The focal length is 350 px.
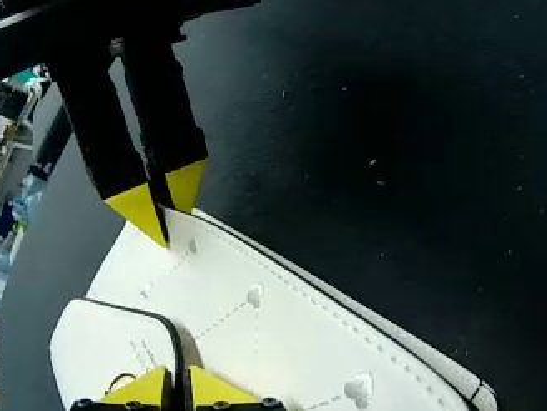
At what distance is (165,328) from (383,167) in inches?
4.25

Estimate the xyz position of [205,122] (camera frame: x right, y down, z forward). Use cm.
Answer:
(-4.6, -6.0, 24.3)

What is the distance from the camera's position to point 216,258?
13.1 centimetres

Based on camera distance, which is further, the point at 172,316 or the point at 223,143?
the point at 223,143

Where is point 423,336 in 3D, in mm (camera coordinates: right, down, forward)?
(52, 40, 104)

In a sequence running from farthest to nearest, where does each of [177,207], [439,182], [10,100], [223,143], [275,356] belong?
[10,100], [223,143], [177,207], [439,182], [275,356]

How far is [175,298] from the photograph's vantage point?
0.446ft

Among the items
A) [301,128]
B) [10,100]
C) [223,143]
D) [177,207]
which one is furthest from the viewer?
[10,100]

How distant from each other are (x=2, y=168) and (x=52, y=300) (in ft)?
14.600

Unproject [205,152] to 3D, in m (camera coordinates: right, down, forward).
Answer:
(-0.029, -0.023, 0.151)

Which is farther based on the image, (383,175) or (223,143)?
(223,143)

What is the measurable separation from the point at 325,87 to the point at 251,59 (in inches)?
3.18

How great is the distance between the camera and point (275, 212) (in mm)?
169

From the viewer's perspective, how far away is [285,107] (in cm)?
19.4

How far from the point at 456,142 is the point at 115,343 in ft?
0.552

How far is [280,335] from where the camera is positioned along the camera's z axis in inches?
3.96

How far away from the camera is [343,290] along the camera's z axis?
13.1 cm

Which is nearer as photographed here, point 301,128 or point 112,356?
point 112,356

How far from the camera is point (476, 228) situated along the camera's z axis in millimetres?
107

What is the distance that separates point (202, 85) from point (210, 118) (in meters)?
0.048

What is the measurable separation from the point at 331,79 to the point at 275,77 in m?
0.045

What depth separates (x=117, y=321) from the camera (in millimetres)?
145

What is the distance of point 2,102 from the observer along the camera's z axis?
324.1cm
